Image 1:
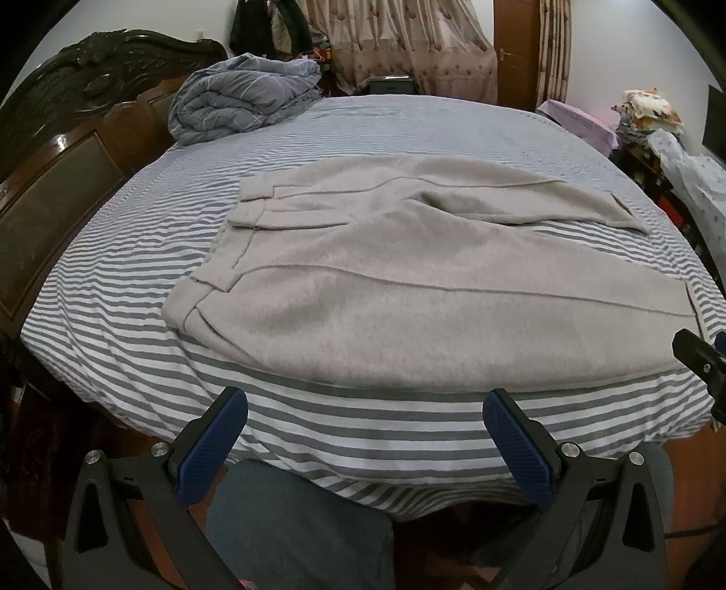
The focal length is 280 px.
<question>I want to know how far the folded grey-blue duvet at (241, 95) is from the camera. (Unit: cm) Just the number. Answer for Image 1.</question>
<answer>72.5</answer>
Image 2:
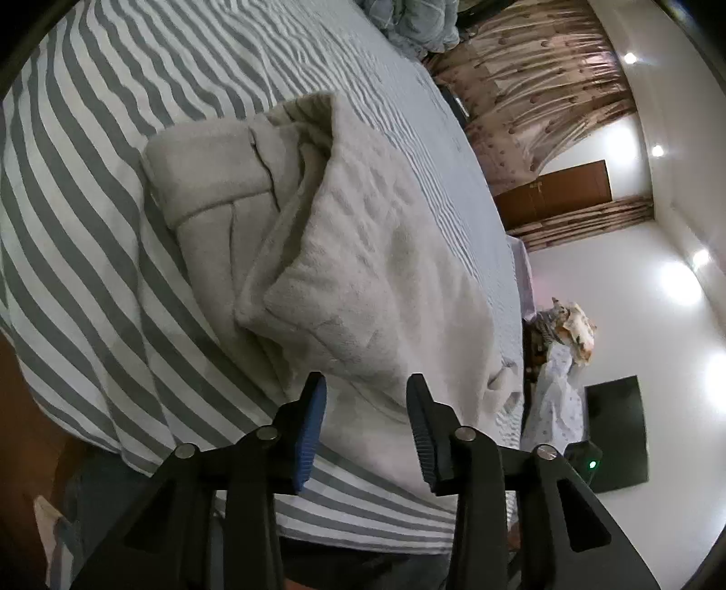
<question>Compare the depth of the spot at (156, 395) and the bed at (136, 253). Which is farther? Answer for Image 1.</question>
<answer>bed at (136, 253)</answer>
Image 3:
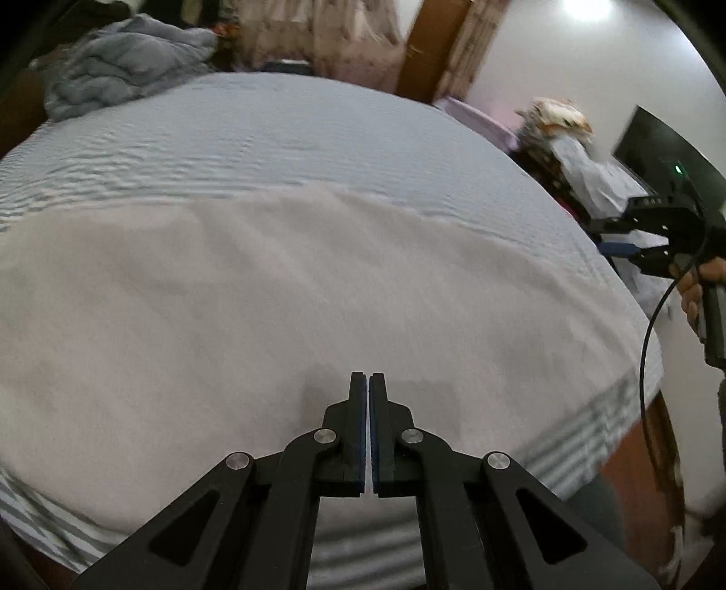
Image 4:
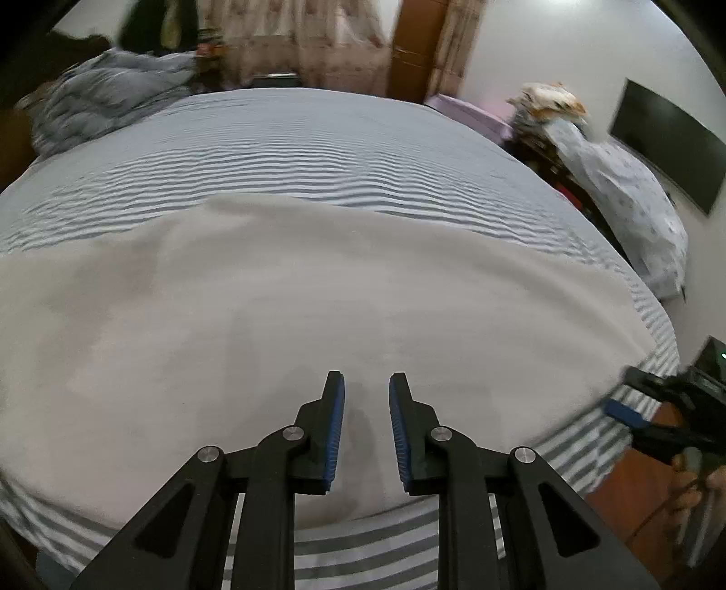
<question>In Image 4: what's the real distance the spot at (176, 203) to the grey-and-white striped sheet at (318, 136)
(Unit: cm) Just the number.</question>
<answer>30.7</answer>
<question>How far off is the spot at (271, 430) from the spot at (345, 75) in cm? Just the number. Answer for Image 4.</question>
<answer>352.5</answer>
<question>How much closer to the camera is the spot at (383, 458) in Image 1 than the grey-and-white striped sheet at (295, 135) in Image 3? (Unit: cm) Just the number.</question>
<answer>16.9</answer>
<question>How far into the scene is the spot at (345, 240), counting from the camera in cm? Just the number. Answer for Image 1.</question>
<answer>28.7</answer>
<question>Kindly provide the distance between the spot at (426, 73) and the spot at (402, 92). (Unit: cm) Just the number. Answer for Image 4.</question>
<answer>42.4</answer>
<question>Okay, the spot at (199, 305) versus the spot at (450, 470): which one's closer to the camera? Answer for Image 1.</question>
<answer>spot at (450, 470)</answer>
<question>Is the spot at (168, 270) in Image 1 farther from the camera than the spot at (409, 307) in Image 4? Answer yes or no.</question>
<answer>yes</answer>
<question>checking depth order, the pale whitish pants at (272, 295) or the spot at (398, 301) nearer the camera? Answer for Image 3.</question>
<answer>pale whitish pants at (272, 295)</answer>
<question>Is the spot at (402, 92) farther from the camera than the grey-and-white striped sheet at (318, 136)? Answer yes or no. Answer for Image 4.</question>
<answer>yes</answer>
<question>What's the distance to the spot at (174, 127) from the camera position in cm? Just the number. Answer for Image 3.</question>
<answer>31.9</answer>
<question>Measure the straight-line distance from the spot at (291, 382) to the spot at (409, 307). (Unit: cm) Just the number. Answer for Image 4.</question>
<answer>9.7</answer>
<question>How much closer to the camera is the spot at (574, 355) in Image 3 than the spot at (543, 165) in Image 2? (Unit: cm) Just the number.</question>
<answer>233.2</answer>
